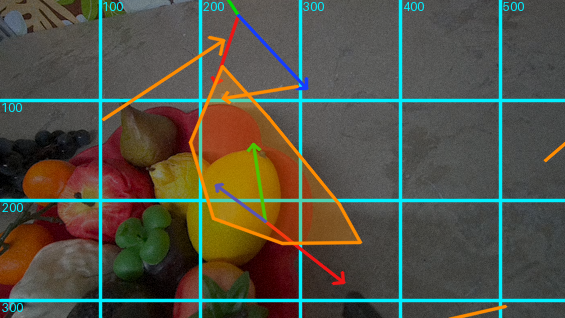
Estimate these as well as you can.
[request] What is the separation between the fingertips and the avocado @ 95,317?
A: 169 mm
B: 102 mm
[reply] B
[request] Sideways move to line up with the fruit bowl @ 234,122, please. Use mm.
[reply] left by 5 mm
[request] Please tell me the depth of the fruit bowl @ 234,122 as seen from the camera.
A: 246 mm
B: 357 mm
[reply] A
